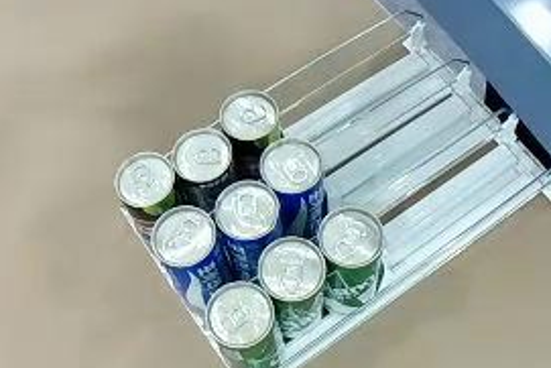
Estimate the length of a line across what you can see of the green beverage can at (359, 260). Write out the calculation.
Actual size: about 4.2 cm
Edges: (326, 260), (381, 260)
Size in pixels = 381 - 326 = 55 px
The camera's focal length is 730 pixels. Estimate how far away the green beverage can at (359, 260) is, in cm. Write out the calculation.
Depth = focal length * actual size / size in pixels = 730 * 4.2 / 55 = 55.7 cm
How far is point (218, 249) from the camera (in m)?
0.57
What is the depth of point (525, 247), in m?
0.72
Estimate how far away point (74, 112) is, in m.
0.77
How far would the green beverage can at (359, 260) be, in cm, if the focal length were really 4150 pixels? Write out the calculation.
Depth = focal length * actual size / size in pixels = 4150 * 4.2 / 55 = 316.9 cm
